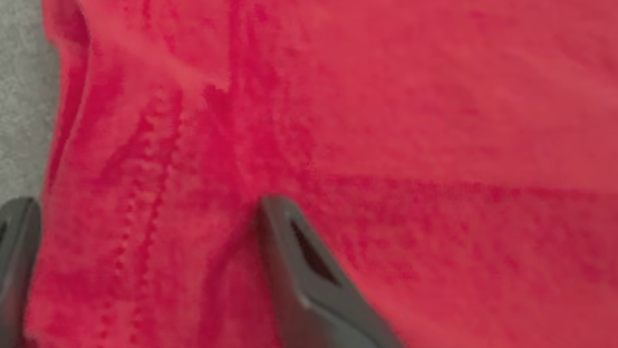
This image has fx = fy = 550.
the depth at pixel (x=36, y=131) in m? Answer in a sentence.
It's roughly 0.097 metres from the lens.
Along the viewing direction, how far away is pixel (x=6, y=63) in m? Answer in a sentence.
The camera is 0.102 metres from pixel (x=6, y=63).
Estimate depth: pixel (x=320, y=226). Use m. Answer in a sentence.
It's roughly 0.103 metres from the lens.
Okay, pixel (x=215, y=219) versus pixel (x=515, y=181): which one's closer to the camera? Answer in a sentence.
Pretty sure it's pixel (x=215, y=219).
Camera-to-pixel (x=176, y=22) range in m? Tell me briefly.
Close to 0.109 metres.
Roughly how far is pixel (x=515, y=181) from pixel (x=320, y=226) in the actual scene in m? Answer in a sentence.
It comes to 0.039 metres.
